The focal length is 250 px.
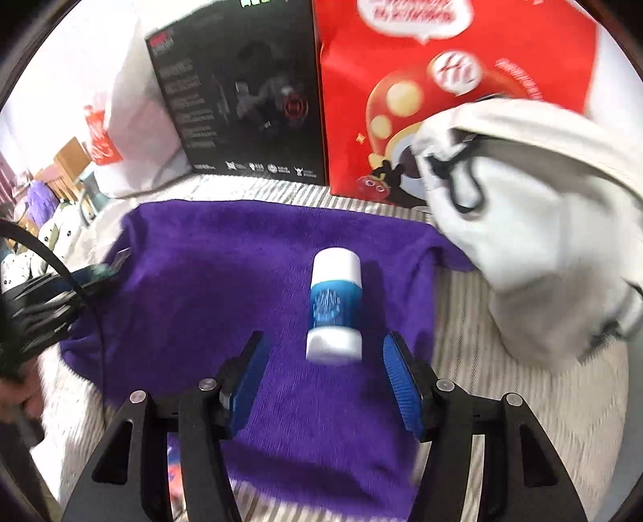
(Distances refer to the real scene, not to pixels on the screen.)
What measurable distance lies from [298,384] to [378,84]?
0.742 feet

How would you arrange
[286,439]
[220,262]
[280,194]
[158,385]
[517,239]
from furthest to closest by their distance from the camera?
1. [280,194]
2. [220,262]
3. [158,385]
4. [286,439]
5. [517,239]

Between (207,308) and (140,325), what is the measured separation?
0.08 meters

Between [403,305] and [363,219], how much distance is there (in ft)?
0.24

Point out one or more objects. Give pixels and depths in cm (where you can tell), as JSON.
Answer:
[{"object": "grey drawstring bag", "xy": [539, 225]}, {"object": "towel", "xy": [225, 261], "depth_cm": 22.1}]

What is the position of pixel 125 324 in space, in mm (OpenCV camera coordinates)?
(-207, 52, 189)

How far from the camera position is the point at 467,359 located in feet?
0.54

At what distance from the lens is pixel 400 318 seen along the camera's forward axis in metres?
0.18

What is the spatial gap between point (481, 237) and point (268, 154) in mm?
237

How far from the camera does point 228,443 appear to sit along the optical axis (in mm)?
137

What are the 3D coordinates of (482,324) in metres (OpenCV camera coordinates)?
(0.133, 0.043, 0.178)

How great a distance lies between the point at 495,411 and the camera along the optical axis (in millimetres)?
62

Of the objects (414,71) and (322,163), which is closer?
(414,71)

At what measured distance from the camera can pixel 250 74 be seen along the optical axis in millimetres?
170

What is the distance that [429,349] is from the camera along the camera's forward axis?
138 millimetres

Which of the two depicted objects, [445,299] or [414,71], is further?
[445,299]

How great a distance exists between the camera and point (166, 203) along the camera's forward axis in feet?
0.76

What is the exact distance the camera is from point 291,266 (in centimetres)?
21.2
